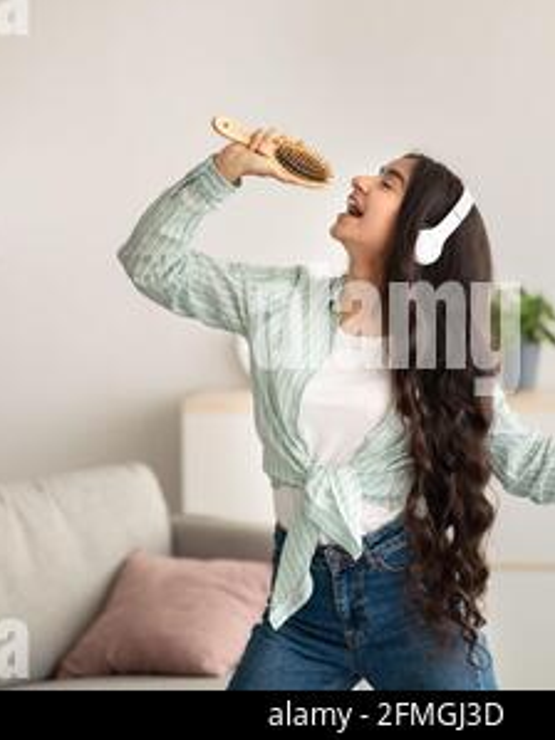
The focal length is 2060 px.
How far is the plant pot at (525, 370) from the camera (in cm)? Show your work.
Edges: (526, 341), (518, 391)
Physical size: about 11.8 cm
Apparent size = sqrt((526 - 518)^2 + (391 - 341)^2) = 51 px
Depth = focal length * physical size / apparent size = 2060 * 11.8 / 51 = 476.6 cm
